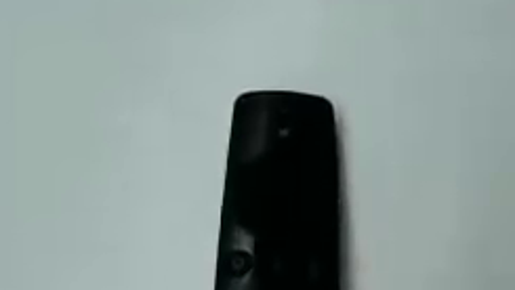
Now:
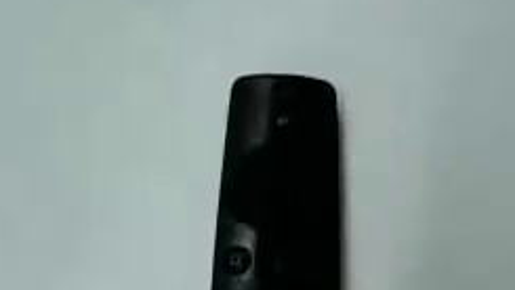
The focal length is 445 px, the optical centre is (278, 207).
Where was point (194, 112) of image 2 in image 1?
[94, 124]
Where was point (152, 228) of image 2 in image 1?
[54, 221]
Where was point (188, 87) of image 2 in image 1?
[92, 103]
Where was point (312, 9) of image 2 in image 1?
[202, 24]
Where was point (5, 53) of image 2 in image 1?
out of view
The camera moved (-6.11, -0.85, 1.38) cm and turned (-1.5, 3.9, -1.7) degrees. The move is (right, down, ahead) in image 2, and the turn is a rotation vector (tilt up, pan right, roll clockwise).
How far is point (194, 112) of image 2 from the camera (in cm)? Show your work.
Match in image 1: (94, 124)
Lens distortion: too large to triangulate
Depth by eye: about 16.2 cm
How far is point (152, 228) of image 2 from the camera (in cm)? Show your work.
Match in image 1: (54, 221)
Lens distortion: too large to triangulate
Depth by eye: about 14.7 cm
